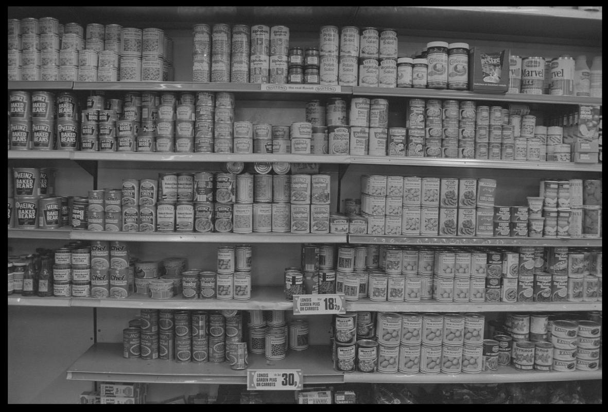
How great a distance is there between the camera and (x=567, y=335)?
2.60m

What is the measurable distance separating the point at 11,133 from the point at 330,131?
173cm

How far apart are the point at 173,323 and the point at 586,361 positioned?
2.41 metres

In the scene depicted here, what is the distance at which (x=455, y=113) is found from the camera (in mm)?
2535

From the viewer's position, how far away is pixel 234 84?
2.42 metres

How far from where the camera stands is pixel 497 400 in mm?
2703

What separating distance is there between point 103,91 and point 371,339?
2.10 m

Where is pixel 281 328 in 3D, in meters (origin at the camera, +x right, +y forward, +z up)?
(-0.13, 2.66, -0.72)

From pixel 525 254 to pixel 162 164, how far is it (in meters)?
2.27

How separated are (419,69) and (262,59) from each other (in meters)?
0.87

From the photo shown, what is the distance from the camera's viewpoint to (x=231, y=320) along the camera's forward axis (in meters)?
2.58

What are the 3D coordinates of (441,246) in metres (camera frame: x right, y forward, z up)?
(0.84, 2.75, -0.25)

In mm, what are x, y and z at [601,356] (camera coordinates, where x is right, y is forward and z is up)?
(1752, 2670, -888)

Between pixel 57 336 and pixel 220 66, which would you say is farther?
pixel 57 336

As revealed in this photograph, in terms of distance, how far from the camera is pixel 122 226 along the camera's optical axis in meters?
2.50

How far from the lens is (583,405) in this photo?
2.74 m

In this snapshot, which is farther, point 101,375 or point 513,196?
point 513,196

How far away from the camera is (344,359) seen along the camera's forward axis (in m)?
2.50

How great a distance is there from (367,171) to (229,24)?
4.02ft

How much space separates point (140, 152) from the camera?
2471mm

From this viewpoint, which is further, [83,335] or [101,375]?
[83,335]
